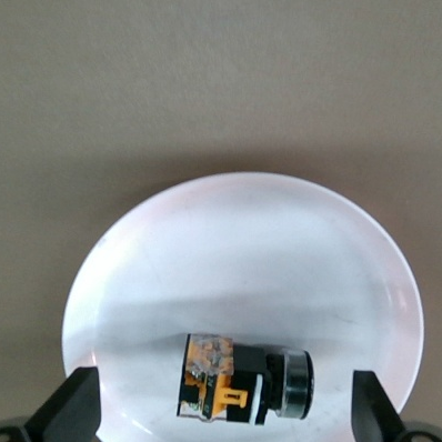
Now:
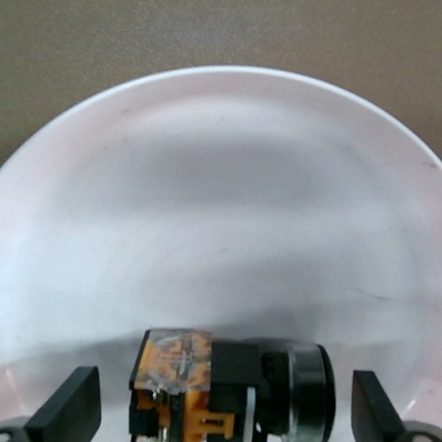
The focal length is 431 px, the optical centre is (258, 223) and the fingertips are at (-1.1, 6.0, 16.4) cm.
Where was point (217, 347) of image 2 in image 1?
[236, 348]
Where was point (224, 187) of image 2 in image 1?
[248, 242]
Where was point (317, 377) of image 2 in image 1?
[302, 372]
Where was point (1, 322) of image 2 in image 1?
[92, 323]
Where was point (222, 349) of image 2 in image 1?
[239, 350]
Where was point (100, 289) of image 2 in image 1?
[159, 304]
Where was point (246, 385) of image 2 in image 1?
[256, 372]
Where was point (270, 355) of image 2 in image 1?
[272, 356]
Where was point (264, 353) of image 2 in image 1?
[268, 354]
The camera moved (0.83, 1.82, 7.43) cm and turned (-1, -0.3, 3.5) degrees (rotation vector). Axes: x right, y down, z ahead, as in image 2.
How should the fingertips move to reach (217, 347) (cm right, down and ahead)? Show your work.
Match in image 1: (236, 348)
Lens distortion: small
Corrected for the turn = (236, 348) rotated by (1, 0.3, -3.5) degrees = (246, 341)
Shift in x = 246 − 217 = 29 px
Pixels from centre = 246 − 258 = -12 px
Depth = (focal length × move right − pixels from centre × move ahead) ÷ shift = (431 × 0.83 − (-12) × 7.43) ÷ 29 = (357.73 − (-89.16)) ÷ 29 = 446.89 ÷ 29 = 15.4 cm
Right of the camera = (x − centre x) × depth ÷ focal length = (217 − 258) × 15.4 ÷ 431 = -1.5 cm
Down from the camera = (y − centre y) × depth ÷ focal length = (347 − 223) × 15.4 ÷ 431 = 4.4 cm
From the fingertips = (right, down, depth) − fingertips = (-1.5, 4.4, 15.4) − (-1.1, 6.0, 16.4) = (-0.4, -1.6, -1.0) cm
Would the fingertips close on that exact spot? maybe
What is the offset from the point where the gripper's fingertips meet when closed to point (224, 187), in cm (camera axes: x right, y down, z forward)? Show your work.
Match in image 1: (248, 242)
Lens distortion: small
Corrected for the turn = (248, 242) rotated by (1, 0.3, -3.5) degrees = (251, 235)
Shift in y = 235 − 187 = 48 px
Pixels from centre = 235 − 223 = 12 px
Depth = (focal length × move down − pixels from centre × move ahead) ÷ shift = (431 × 1.82 − 12 × 7.43) ÷ 48 = (784.42 − 89.16) ÷ 48 = 695.26 ÷ 48 = 14.5 cm
Right of the camera = (x − centre x) × depth ÷ focal length = (224 − 258) × 14.5 ÷ 431 = -1.1 cm
Down from the camera = (y − centre y) × depth ÷ focal length = (187 − 223) × 14.5 ÷ 431 = -1.2 cm
From the fingertips = (right, down, depth) − fingertips = (-1.1, -1.2, 14.5) − (-1.1, 6.0, 16.4) = (0.0, -7.2, -1.9) cm
Would the fingertips close on that exact spot? no
